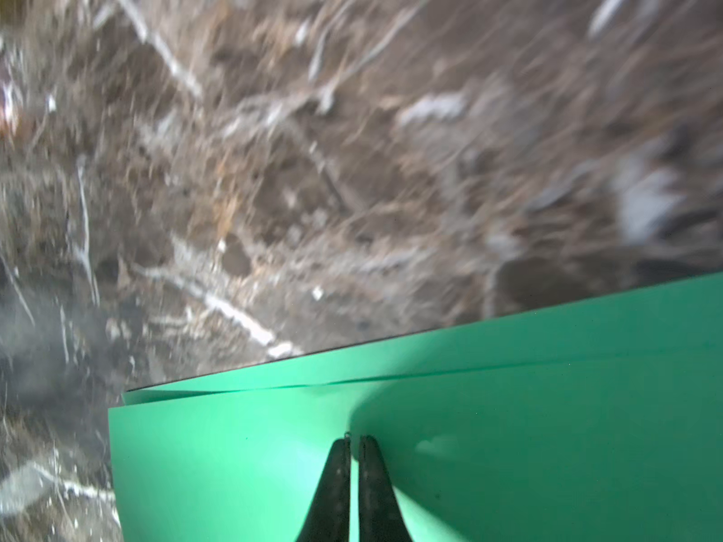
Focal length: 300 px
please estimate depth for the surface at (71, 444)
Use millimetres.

205

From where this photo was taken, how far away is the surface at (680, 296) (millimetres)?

61

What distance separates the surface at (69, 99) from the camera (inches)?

6.0

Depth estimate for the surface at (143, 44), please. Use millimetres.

122

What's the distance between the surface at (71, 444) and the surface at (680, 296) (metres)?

0.324

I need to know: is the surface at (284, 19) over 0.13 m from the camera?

no

